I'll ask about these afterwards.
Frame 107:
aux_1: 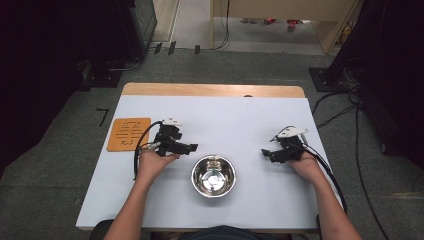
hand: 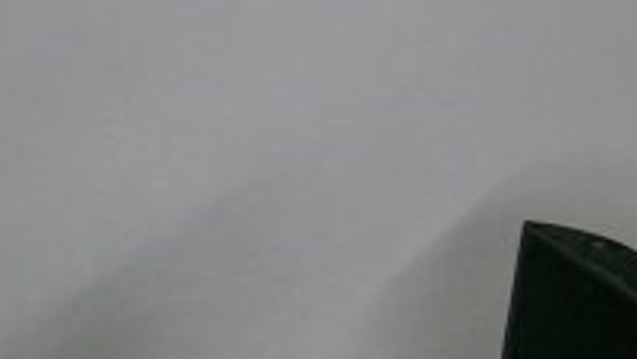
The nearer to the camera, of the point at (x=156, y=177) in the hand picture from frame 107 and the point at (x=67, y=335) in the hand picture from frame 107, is the point at (x=67, y=335) in the hand picture from frame 107.
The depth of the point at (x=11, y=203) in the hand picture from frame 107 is 5.6 inches.
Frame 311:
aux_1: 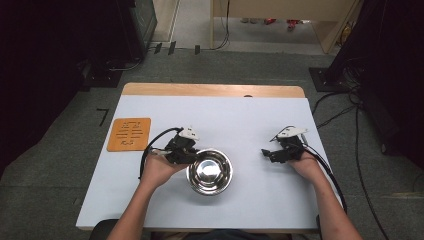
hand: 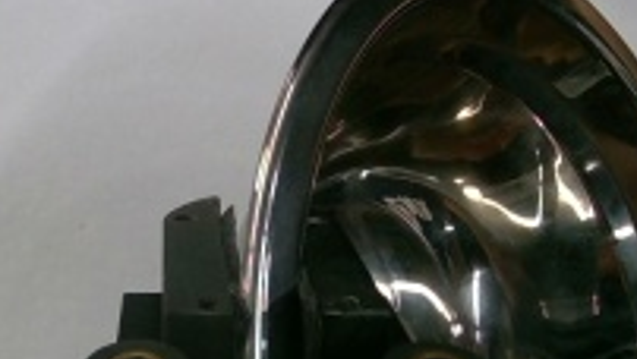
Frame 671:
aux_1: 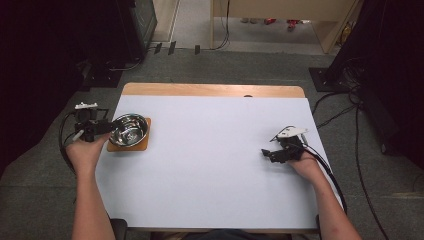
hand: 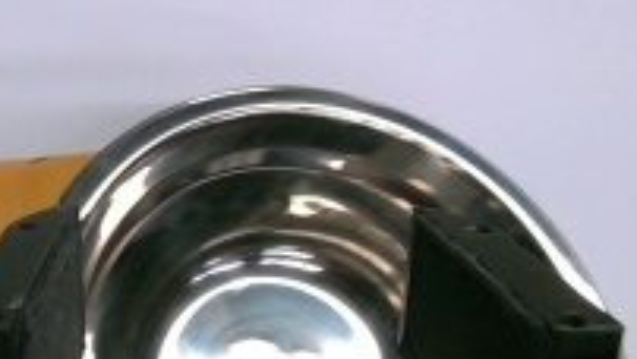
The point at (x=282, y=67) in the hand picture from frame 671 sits 10.0 inches from the camera.
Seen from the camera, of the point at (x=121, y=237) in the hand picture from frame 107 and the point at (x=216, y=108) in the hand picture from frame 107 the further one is the point at (x=216, y=108) in the hand picture from frame 107.
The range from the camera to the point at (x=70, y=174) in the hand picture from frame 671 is 7.8 inches.
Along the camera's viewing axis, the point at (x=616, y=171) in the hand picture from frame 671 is 11.1 inches out.
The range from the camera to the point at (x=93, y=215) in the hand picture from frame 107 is 5.9 inches.
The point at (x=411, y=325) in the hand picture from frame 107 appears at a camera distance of 6.7 inches.
